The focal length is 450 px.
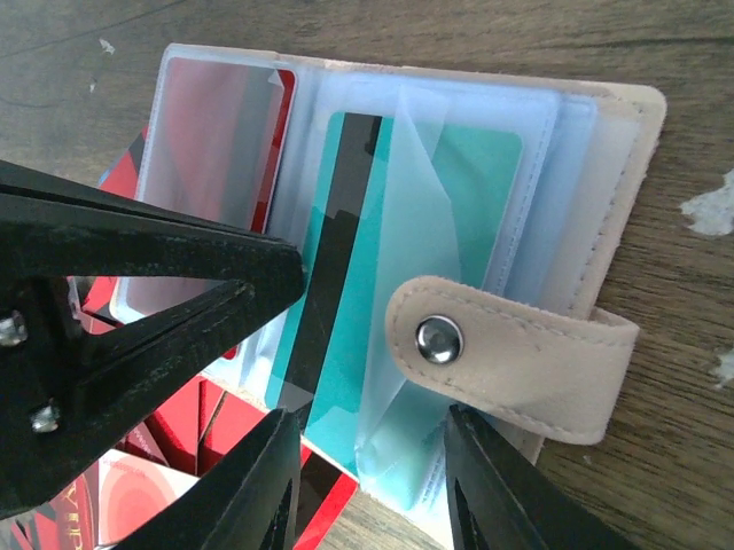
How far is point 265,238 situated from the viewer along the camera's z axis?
11.6 cm

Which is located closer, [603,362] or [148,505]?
[603,362]

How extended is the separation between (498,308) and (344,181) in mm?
53

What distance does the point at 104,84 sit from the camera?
200 millimetres

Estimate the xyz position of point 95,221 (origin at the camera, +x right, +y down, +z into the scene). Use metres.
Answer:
(-0.052, -0.010, 0.086)

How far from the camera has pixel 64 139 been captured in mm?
223

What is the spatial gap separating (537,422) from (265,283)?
0.228 feet

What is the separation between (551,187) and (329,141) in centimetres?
5.7

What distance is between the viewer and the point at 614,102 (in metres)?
0.08

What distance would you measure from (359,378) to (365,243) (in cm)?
3.3

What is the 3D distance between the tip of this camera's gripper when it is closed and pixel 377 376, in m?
0.01

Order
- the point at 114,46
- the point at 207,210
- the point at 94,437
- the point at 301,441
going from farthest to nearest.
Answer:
the point at 114,46 → the point at 207,210 → the point at 301,441 → the point at 94,437

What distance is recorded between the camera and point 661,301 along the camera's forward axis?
82 millimetres

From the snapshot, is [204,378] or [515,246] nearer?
[515,246]

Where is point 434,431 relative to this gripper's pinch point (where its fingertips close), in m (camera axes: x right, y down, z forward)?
(0.013, 0.000, 0.002)

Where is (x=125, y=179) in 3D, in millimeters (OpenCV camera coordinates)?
(-100, -40, 186)

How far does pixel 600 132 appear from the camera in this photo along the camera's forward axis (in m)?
0.08

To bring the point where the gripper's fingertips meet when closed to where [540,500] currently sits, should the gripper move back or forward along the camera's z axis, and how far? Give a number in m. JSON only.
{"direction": "back", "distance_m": 0.037}

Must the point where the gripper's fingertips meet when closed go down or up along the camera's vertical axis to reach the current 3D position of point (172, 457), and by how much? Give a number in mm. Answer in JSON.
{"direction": "down", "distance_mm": 32}

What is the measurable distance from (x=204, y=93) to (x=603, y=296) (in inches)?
5.10

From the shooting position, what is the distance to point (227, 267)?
0.10 m

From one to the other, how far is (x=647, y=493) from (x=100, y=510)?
0.19 m

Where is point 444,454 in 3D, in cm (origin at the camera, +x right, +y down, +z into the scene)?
(1.8, 4.0, 10.0)

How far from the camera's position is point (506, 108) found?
0.09 m

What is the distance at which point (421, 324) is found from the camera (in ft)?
0.28

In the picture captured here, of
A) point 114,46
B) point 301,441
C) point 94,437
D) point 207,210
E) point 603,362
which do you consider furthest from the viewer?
point 114,46

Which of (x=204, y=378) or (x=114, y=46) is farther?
(x=114, y=46)
